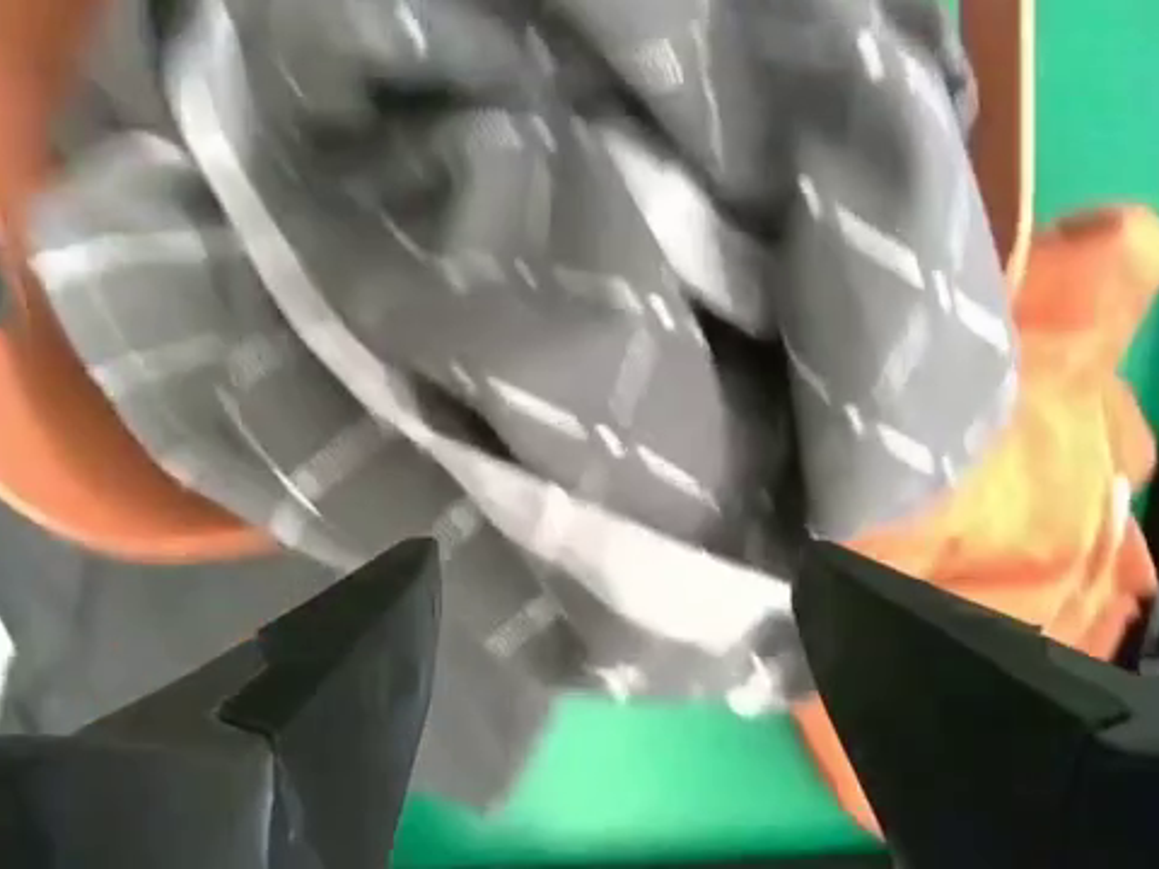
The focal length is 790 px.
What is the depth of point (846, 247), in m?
0.17
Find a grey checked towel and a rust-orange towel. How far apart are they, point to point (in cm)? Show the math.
Grey checked towel: pixel (517, 269), depth ≈ 17.2 cm
Rust-orange towel: pixel (1027, 541), depth ≈ 32.1 cm
Difference in the image plane ≈ 21.7 cm
Depth difference = 32.1 - 17.2 = 14.9 cm
Straight-line distance = √(difference in the image plane² + depth difference²) = √(21.7² + 14.9²) = 26.3 cm
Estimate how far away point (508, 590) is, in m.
0.18
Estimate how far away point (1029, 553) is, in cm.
32.4
